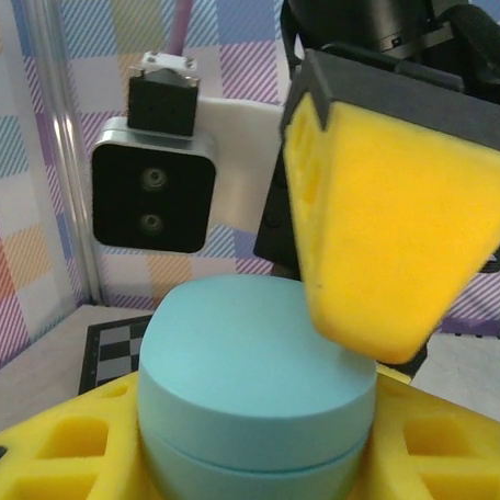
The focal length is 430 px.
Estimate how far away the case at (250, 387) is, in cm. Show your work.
Physical size ≈ 3.5 cm
Opposite edges: (138, 387), (375, 387)
Apparent size = 375 − 138 = 237 px
Depth = focal length × physical size ÷ apparent size = 430 × 3.5 ÷ 237 = 6.4 cm
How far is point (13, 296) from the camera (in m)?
0.676
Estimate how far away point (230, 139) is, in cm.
15.3
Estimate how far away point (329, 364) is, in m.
0.065
